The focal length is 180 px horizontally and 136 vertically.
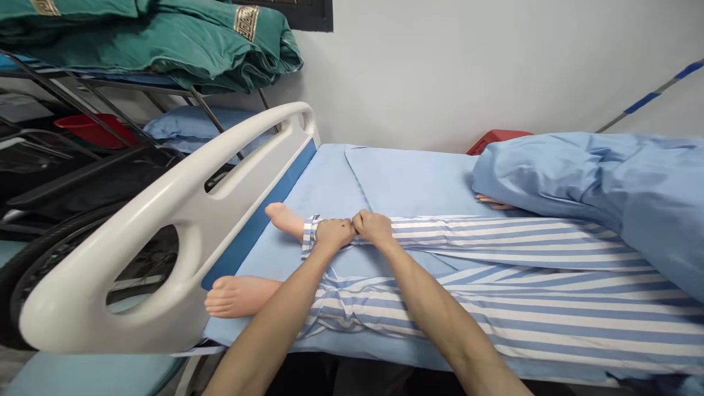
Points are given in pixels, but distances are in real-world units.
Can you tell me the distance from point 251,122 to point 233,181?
18.6 cm

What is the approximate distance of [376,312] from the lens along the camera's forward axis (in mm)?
298

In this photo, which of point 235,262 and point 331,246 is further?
point 235,262

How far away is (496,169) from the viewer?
1.675 ft

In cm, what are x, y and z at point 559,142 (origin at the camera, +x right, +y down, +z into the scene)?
(53.5, -18.8, 41.9)

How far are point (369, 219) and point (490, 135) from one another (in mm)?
1228

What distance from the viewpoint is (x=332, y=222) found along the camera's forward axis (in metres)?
0.426

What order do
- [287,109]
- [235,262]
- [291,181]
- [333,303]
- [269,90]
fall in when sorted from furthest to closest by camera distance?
[269,90] → [291,181] → [287,109] → [235,262] → [333,303]

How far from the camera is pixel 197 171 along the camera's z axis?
0.301 metres

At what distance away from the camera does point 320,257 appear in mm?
342

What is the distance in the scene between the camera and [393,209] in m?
0.580

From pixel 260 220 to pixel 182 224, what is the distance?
0.590ft

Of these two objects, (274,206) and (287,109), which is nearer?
(274,206)

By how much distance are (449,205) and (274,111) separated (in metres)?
0.665

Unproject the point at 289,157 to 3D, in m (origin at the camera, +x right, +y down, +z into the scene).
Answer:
(-0.200, -0.171, 0.581)

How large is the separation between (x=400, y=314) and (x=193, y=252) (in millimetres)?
379

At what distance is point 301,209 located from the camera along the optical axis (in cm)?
56.4

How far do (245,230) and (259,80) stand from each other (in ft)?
3.008

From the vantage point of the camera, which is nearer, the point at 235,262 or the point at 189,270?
the point at 189,270

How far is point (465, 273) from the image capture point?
0.423 m

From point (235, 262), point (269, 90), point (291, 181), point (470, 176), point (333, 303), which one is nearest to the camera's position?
point (333, 303)

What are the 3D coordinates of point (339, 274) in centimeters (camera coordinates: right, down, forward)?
(-2.7, 23.4, 41.0)

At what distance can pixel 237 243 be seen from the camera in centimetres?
40.9
